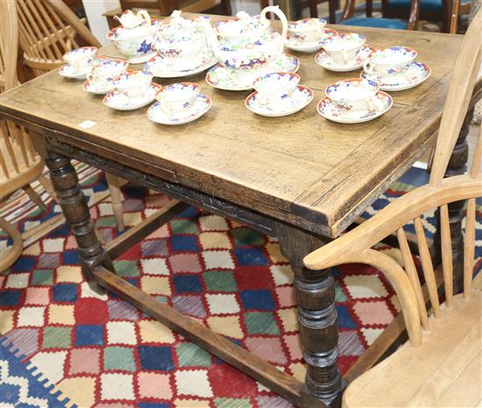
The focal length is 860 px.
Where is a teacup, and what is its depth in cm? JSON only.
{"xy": [389, 60], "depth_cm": 195.4}
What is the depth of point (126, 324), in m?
2.548
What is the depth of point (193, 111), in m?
1.983
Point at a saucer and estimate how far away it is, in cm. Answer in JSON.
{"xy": [249, 77], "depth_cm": 205.7}
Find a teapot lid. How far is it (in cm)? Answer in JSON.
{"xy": [242, 24], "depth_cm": 203.9}
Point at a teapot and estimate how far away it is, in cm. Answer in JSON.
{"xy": [247, 40], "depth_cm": 201.1}
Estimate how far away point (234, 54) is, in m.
2.004
